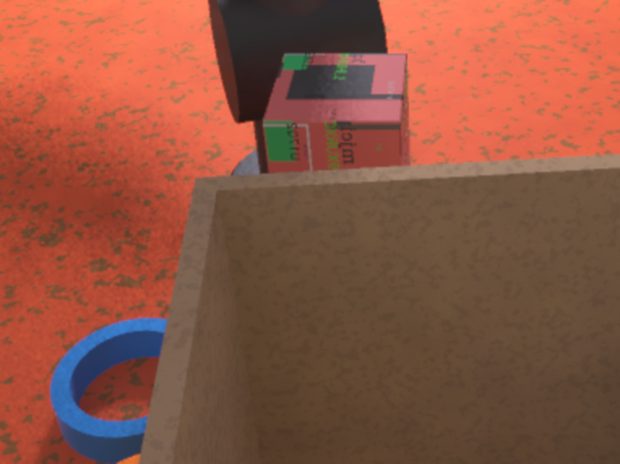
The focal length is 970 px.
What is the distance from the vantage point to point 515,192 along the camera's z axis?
421 millimetres

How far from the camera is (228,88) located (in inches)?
27.08

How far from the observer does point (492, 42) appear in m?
0.973

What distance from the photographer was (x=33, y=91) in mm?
966
